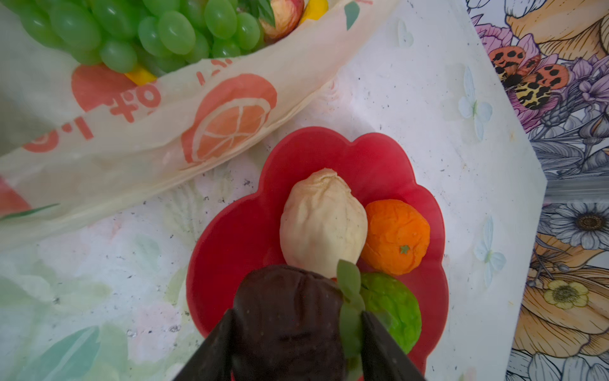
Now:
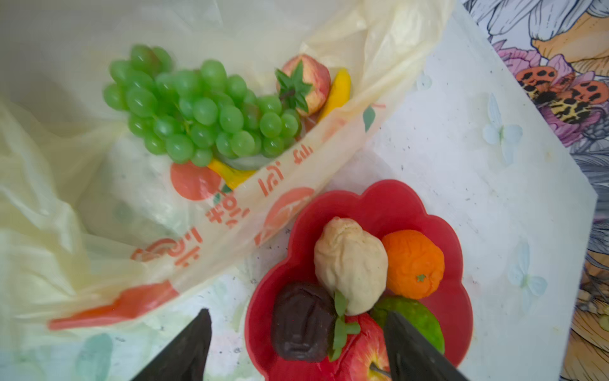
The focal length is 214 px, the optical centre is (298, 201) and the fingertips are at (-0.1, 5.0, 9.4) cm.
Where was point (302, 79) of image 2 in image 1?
out of view
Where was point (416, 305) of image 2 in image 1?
[396, 282]
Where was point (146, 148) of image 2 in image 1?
[30, 34]
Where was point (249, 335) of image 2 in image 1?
[191, 304]
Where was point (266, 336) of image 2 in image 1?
[221, 303]
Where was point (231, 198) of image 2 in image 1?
[150, 88]
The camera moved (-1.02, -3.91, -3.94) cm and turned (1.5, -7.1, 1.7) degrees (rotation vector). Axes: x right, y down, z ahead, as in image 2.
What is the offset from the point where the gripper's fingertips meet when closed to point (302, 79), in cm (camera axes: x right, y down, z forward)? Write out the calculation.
In image 1: out of view, so can't triangulate
Estimated depth ≈ 19.2 cm
Right of the camera ≈ 0.4 cm
Down from the camera ≈ -10.2 cm
Offset = (right, down, depth) - fingertips = (0.4, -10.2, 19.2) - (-0.1, 5.0, 9.4) = (0.5, -15.2, 9.8) cm
Would the fingertips close on that exact spot? no
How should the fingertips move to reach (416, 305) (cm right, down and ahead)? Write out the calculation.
In image 1: (396, 282)
Lens distortion: small, but non-square pixels can throw off triangulation
Estimated depth ≈ 22.3 cm
Right of the camera ≈ 12.4 cm
Down from the camera ≈ 10.1 cm
Offset = (right, down, depth) - fingertips = (12.4, 10.1, 22.3) - (-0.1, 5.0, 9.4) = (12.5, 5.1, 12.9) cm
Would the fingertips close on that exact spot? no
